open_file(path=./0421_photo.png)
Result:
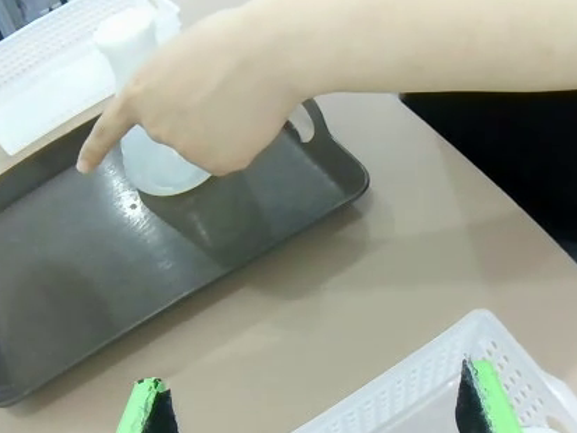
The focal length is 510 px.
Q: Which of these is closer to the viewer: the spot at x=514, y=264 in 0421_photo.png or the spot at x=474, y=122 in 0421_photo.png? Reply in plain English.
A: Of the spot at x=514, y=264 in 0421_photo.png and the spot at x=474, y=122 in 0421_photo.png, nearest the camera position is the spot at x=514, y=264 in 0421_photo.png.
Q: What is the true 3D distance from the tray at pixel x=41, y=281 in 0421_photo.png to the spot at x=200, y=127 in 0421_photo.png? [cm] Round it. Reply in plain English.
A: Measured in 3D, the distance from the tray at pixel x=41, y=281 in 0421_photo.png to the spot at x=200, y=127 in 0421_photo.png is 28 cm.
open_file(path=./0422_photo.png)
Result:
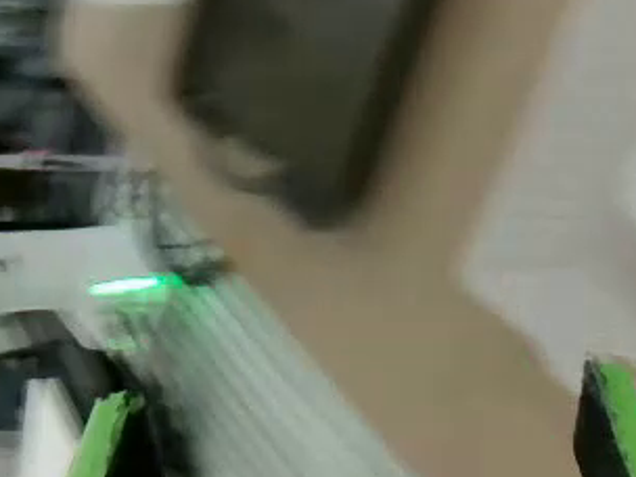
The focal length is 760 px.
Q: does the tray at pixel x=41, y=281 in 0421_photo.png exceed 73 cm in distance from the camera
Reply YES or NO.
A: NO
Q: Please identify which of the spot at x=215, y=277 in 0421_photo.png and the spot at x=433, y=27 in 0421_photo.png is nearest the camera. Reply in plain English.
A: Of the two, the spot at x=215, y=277 in 0421_photo.png and the spot at x=433, y=27 in 0421_photo.png, the one nearest the camera is the spot at x=433, y=27 in 0421_photo.png.
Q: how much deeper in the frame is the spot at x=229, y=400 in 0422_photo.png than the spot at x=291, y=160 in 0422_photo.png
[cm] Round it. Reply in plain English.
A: The spot at x=229, y=400 in 0422_photo.png is farther from the camera than the spot at x=291, y=160 in 0422_photo.png by 36 cm.
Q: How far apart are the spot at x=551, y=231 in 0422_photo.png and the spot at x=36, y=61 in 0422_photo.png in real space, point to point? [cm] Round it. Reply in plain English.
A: Taking depth into account, the spot at x=551, y=231 in 0422_photo.png and the spot at x=36, y=61 in 0422_photo.png are 268 cm apart.
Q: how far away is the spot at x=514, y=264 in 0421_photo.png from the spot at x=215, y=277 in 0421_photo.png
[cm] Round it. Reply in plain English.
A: Straight-line distance, the spot at x=215, y=277 in 0421_photo.png to the spot at x=514, y=264 in 0421_photo.png: 25 cm.
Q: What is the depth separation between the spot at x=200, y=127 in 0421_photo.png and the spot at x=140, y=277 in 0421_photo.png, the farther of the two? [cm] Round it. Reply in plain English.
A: The camera's distance to the spot at x=140, y=277 in 0421_photo.png is greater than its distance to the spot at x=200, y=127 in 0421_photo.png by 15 cm.
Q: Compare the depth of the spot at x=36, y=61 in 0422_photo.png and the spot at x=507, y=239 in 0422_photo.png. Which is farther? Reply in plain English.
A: Checking the spot at x=36, y=61 in 0422_photo.png against the spot at x=507, y=239 in 0422_photo.png, the farther from the camera turns out to be the spot at x=36, y=61 in 0422_photo.png.
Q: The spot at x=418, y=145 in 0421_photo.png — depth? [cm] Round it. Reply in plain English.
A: The picture puts the spot at x=418, y=145 in 0421_photo.png at a depth of 49 cm.
